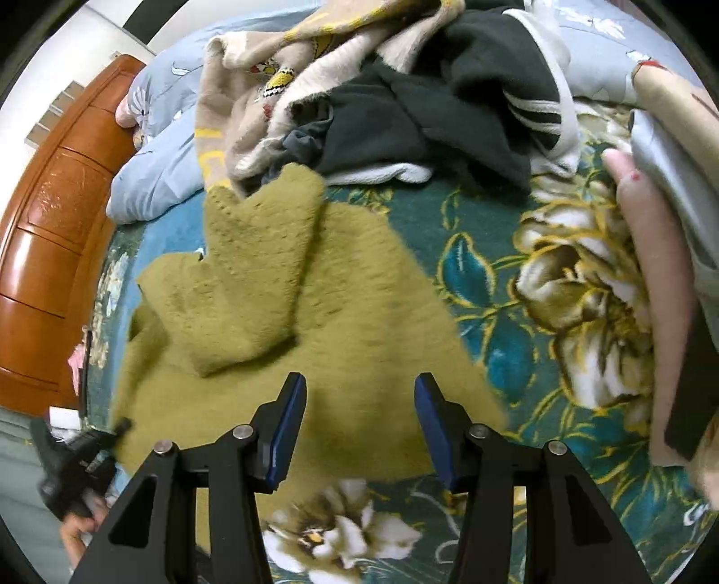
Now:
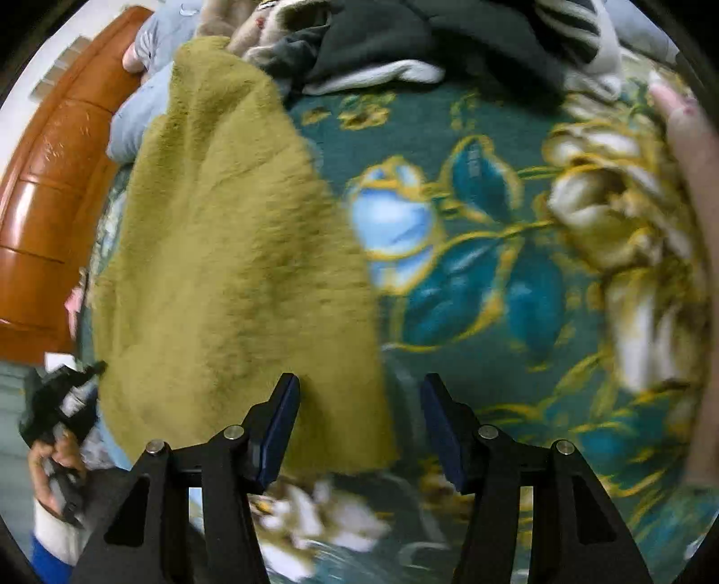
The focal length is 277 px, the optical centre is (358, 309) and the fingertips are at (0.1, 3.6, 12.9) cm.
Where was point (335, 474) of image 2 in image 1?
[373, 497]
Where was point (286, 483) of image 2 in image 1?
[335, 514]
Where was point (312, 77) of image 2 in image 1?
[320, 170]
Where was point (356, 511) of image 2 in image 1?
[395, 526]
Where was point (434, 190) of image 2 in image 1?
[432, 283]
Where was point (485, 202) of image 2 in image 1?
[470, 291]
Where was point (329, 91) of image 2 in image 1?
[335, 184]
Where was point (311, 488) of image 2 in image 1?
[357, 516]
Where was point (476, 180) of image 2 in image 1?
[462, 274]
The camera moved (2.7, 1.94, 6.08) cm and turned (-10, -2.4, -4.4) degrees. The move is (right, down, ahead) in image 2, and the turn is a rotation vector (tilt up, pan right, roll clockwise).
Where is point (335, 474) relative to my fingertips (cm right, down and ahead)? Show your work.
Match in image 1: (373, 497)
Lens distortion: too large to triangulate
Estimated depth ~ 15.4 cm
Right of the camera ~ -1.5 cm
Down from the camera ~ 10.6 cm
From the fingertips = (right, down, depth) - fingertips = (-1.5, 10.6, 15.4) - (0.1, 3.6, 12.9) = (-1.6, 7.0, 2.5) cm
Would closing now pinch that exact spot? no
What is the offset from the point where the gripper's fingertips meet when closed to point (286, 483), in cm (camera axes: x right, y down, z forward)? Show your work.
Match in image 1: (335, 514)
Lens distortion: significant, but it mostly cancels in the depth
Without the rotation = (335, 514) rotated by (10, 2.4, 4.4) degrees = (336, 445)
Parallax in x = 336 - 286 = 50 px
Pixels from centre = 336 - 358 = -22 px
Depth = (focal length * move right - pixels from centre * move ahead) / parallax = (277 * 2.7 - (-22) * 6.08) / 50 = (747.9 - (-133.76)) / 50 = 881.66 / 50 = 17.6 cm
Right of the camera ~ -5.5 cm
Down from the camera ~ 13.3 cm
From the fingertips = (right, down, depth) - fingertips = (-5.5, 13.3, 17.6) - (0.1, 3.6, 12.9) = (-5.6, 9.7, 4.7) cm
Would closing now pinch that exact spot? no
